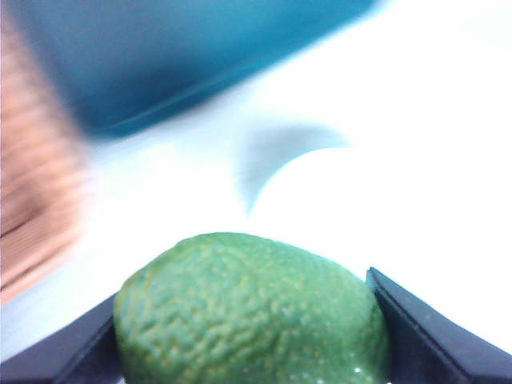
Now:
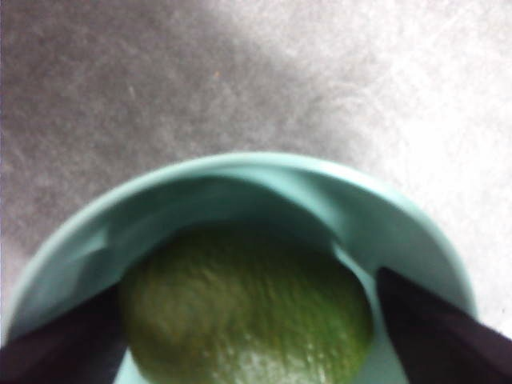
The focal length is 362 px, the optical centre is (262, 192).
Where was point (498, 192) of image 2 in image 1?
[434, 213]
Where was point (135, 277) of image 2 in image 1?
on the gripper
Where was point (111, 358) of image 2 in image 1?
on the gripper
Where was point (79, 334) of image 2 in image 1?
on the gripper
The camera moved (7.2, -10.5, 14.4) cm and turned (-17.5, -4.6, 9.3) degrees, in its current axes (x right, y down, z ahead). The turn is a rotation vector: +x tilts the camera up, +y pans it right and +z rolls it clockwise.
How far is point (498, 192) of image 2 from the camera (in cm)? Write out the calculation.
Match in image 1: (434, 213)
Lens distortion: small
With the camera's turn undone = (434, 213) rotated by (17.5, 4.6, -9.3) degrees = (471, 66)
Disparity in y = 66 - 192 = -126 px
Pixels from centre = 66 - 192 = -126 px
Depth = (focal length × move down - pixels from centre × move ahead) / disparity = (362 × (-10.5) - (-126) × 14.4) / (-126) = (-3801 - (-1814.4)) / (-126) = -1986.6 / (-126) = 15.8 cm
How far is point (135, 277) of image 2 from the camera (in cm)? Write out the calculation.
Match in image 1: it moves with the camera, so can't triangulate
Depth by eye ≈ 10.2 cm
